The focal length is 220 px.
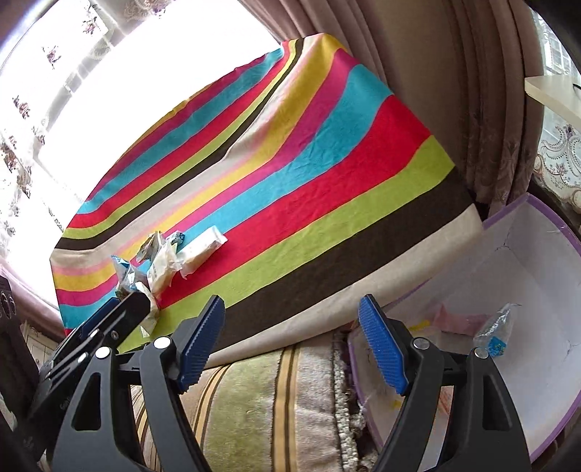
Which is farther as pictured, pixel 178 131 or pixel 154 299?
pixel 178 131

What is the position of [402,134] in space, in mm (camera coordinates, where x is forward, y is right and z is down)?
(211, 127, -122)

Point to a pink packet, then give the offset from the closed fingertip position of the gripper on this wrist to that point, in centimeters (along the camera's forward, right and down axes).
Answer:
(454, 319), offset (8.6, 20.5, 6.3)

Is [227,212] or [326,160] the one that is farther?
[227,212]

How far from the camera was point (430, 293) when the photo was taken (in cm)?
25.4

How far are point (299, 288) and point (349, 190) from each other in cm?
12.6

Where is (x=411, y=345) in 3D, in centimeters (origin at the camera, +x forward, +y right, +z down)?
(6.9, 4.6, 4.0)

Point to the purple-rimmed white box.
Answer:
[526,254]

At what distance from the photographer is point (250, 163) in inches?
15.10

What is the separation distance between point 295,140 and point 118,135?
62.1cm

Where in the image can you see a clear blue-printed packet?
(494,334)

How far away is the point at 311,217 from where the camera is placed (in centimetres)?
24.8

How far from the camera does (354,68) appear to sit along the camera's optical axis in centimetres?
21.8

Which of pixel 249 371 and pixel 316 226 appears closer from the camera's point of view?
pixel 249 371

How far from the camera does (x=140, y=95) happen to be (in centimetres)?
44.4

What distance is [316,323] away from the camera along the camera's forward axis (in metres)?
0.179

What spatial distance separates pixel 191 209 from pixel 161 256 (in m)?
0.148

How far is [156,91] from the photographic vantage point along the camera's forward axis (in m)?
0.453

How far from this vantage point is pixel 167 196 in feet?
1.527

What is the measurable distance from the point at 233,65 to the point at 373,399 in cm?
74.7
